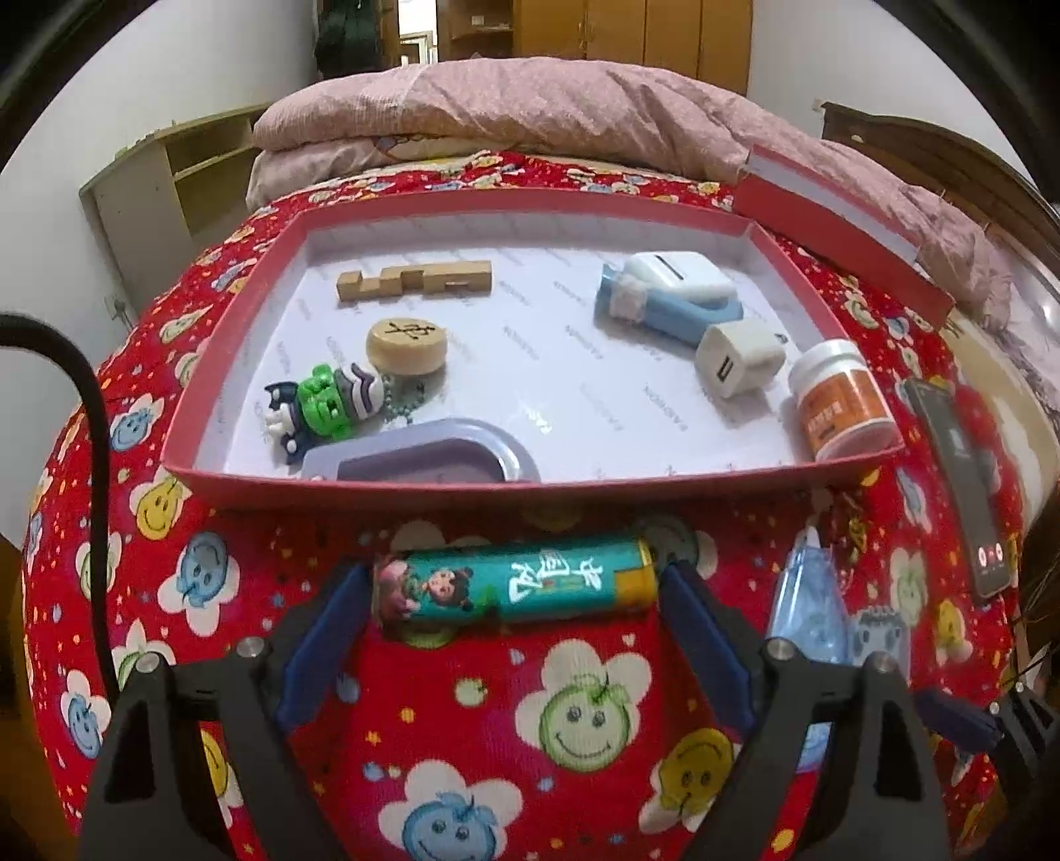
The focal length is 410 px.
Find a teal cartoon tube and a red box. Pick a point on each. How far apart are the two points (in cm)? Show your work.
Teal cartoon tube: pixel (513, 585), depth ≈ 10.6 cm
Red box: pixel (530, 494), depth ≈ 10.3 cm
Difference in the image plane ≈ 2.6 cm
Depth difference = 10.6 − 10.3 = 0.3 cm
Total distance = √(difference in the image plane² + depth difference²) = √(2.6² + 0.3²) = 2.6 cm
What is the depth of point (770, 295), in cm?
19.7
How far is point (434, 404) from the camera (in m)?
0.148
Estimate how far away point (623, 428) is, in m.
0.146
